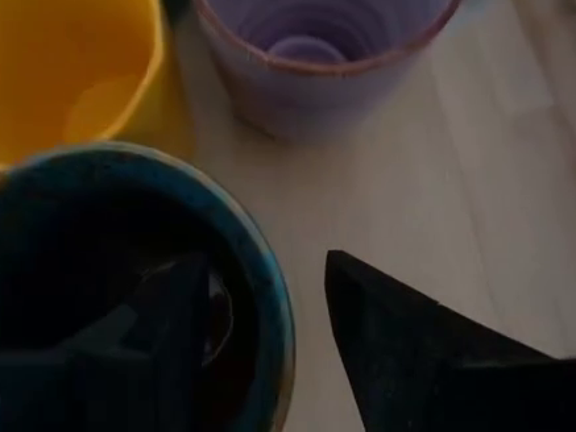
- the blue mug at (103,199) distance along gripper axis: 25 mm
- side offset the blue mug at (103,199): left by 51 mm
